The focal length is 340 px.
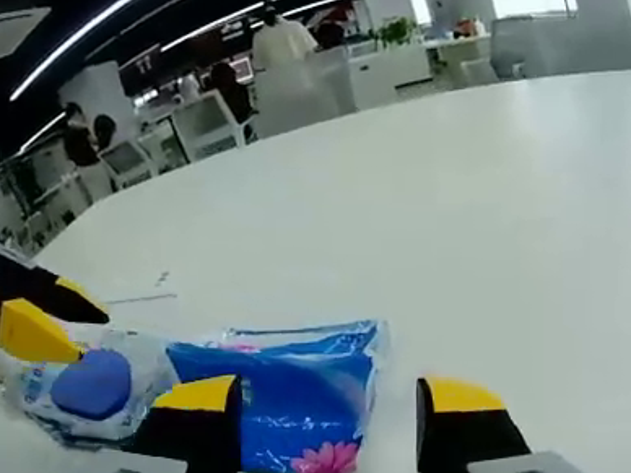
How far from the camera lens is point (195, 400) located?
3.54 inches

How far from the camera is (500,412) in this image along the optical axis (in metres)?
0.074

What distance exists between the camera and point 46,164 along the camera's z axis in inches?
155.09

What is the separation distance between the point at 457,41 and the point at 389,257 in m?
2.977

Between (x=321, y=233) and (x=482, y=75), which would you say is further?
(x=482, y=75)

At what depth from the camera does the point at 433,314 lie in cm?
21.7

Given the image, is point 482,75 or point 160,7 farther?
point 160,7

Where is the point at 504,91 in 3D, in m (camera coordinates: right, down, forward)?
(0.422, -0.321, 0.635)

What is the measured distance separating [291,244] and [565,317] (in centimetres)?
26.5

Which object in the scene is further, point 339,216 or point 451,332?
point 339,216

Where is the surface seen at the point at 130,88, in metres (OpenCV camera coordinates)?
(-1.986, -1.566, 3.057)

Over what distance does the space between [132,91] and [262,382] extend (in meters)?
3.838

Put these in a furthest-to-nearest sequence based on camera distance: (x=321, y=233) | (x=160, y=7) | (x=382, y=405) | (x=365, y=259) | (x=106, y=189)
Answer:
(x=160, y=7) → (x=106, y=189) → (x=321, y=233) → (x=365, y=259) → (x=382, y=405)

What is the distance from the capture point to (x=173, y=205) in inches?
24.77

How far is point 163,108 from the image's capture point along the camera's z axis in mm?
3243

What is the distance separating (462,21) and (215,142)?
258.4cm

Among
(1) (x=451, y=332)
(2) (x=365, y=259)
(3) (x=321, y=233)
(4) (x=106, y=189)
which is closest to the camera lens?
(1) (x=451, y=332)

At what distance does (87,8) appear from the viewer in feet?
8.935

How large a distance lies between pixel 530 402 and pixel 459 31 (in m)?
3.484

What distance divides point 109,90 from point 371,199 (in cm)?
593.5

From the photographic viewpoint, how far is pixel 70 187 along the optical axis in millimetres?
3476

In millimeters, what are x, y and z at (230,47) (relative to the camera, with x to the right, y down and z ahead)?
(-830, -1808, 2888)

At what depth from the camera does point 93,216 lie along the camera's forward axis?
2.816 feet
